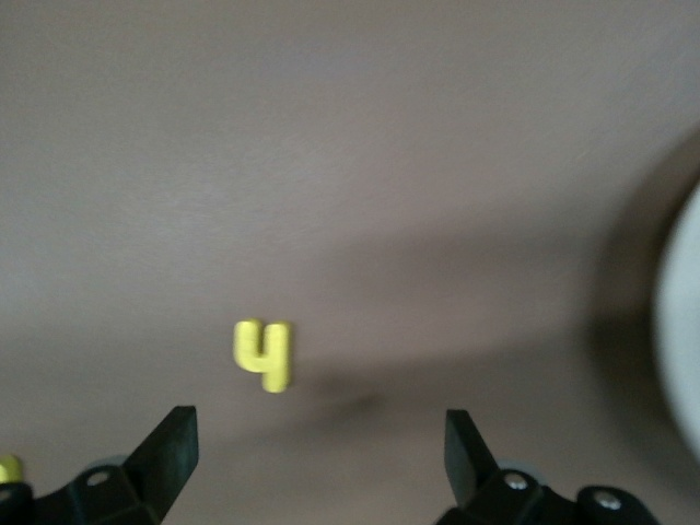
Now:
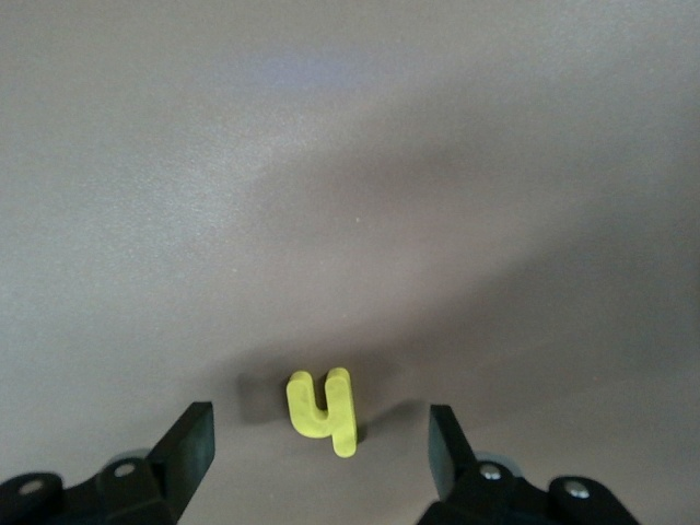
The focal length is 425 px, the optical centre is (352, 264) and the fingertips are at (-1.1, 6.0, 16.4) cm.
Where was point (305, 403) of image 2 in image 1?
[247, 340]
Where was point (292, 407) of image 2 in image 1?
[236, 342]
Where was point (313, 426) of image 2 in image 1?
[251, 361]
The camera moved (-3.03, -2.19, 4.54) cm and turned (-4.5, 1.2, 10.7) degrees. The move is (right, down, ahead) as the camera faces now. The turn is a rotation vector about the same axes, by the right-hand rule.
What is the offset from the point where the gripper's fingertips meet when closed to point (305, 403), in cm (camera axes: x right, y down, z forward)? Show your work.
In image 1: (247, 340)
Lens distortion: small
Without the rotation = (247, 340) rotated by (4.5, -1.2, -10.7) degrees = (252, 325)
Shift in y = 325 - 403 = -78 px
Pixels from centre = 325 - 264 = 61 px
Depth = (focal length · move down - pixels from centre · move ahead) / shift = (425 · (-2.19) - 61 · 4.54) / (-78) = (-930.75 - 276.94) / (-78) = -1207.69 / (-78) = 15.5 cm
Right of the camera = (x - centre x) · depth / focal length = (305 - 352) · 15.5 / 425 = -1.7 cm
Down from the camera = (y - centre y) · depth / focal length = (403 - 264) · 15.5 / 425 = 5.1 cm
Offset = (right, down, depth) - fingertips = (-1.7, 5.1, 15.5) - (-1.1, 6.0, 16.4) = (-0.6, -0.9, -0.9) cm
Would the fingertips close on that exact spot? yes
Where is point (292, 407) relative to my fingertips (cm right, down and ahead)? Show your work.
In image 1: (236, 342)
Lens distortion: small
Without the rotation = (236, 342) rotated by (4.5, -1.2, -10.7) degrees = (241, 329)
Shift in y = 329 - 407 = -78 px
Pixels from centre = 329 - 264 = 65 px
Depth = (focal length · move down - pixels from centre · move ahead) / shift = (425 · (-2.19) - 65 · 4.54) / (-78) = (-930.75 - 295.1) / (-78) = -1225.85 / (-78) = 15.7 cm
Right of the camera = (x - centre x) · depth / focal length = (292 - 352) · 15.7 / 425 = -2.2 cm
Down from the camera = (y - centre y) · depth / focal length = (407 - 264) · 15.7 / 425 = 5.3 cm
Offset = (right, down, depth) - fingertips = (-2.2, 5.3, 15.7) - (-1.1, 6.0, 16.4) = (-1.1, -0.7, -0.7) cm
Would the fingertips close on that exact spot? yes
